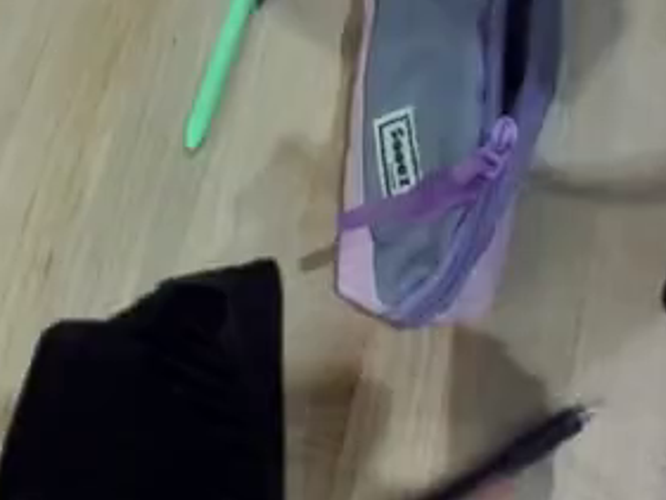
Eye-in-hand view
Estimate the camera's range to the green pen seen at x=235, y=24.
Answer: Approximately 40.4 centimetres.
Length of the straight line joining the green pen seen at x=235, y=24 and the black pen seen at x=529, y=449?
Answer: Approximately 23.3 centimetres.
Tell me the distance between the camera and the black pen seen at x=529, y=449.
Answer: Approximately 37.5 centimetres.
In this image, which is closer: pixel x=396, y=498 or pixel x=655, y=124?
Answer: Pixel x=396, y=498.
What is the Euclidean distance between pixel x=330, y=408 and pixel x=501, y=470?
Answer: Approximately 7.6 centimetres.
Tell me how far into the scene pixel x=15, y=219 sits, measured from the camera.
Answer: Approximately 37.7 centimetres.
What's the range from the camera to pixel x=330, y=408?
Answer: Approximately 37.5 centimetres.
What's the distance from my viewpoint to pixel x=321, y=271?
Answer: Approximately 38.8 centimetres.
